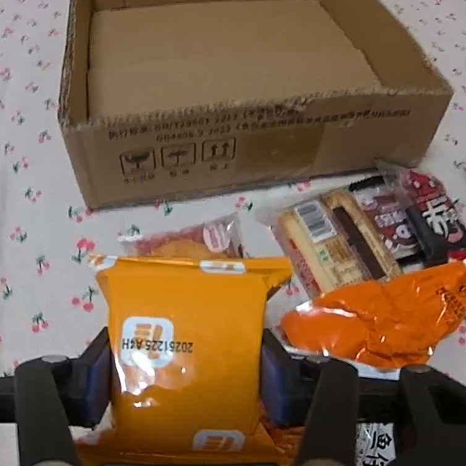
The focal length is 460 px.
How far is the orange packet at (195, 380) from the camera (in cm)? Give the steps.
Actual size ≈ 5.6 cm
Endpoints: (192, 259), (197, 451)
Size in pixels = √((197 - 192)² + (451 - 259)²) = 192 px
Distance = focal length × actual size / size in pixels = 460 × 5.6 / 192 = 13.4 cm
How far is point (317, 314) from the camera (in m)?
0.233
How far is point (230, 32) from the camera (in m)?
0.398
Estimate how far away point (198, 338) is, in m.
0.125
